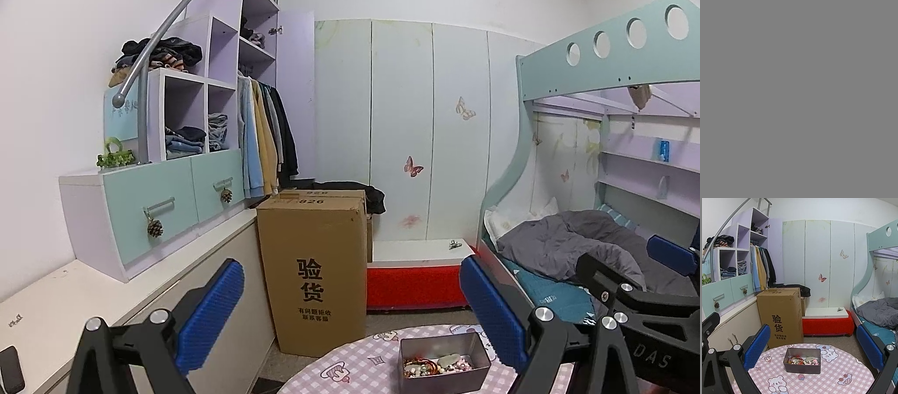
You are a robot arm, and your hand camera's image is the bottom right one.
- the grey metal box at (802, 361) distance from viewpoint: 409 mm
- the tall cardboard box at (781, 315) compared to the pink checked bear cloth at (831, 381), nearer: The pink checked bear cloth
- the red bench at (828, 325)/the spot at pixel (884, 234) farther from lens: The red bench at (828, 325)
- the spot at pixel (753, 250)/the spot at pixel (822, 375) farther from lens: The spot at pixel (753, 250)
- the spot at pixel (752, 274) or the spot at pixel (762, 222) in front: The spot at pixel (752, 274)
- the spot at pixel (741, 329) range from camera: 870 mm
